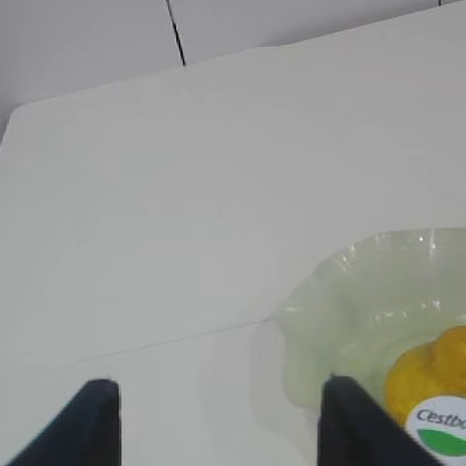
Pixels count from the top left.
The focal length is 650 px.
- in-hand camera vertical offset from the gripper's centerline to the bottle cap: 7.3 centimetres down
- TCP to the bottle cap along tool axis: 10.1 centimetres
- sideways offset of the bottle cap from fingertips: 8.7 centimetres to the right
